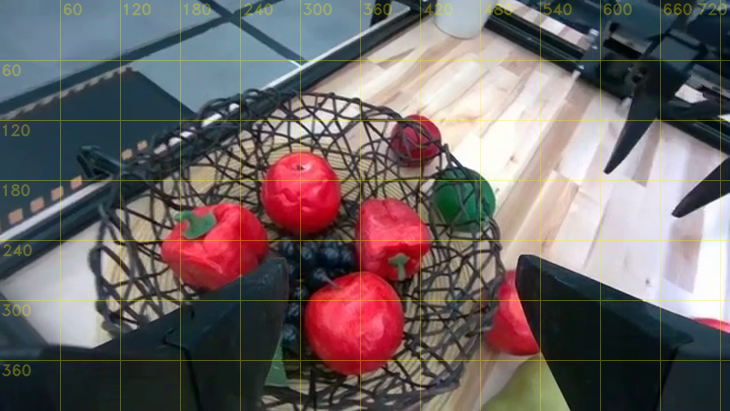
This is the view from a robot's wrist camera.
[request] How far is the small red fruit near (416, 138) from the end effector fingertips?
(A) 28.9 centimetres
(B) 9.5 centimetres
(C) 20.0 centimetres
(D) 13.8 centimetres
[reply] A
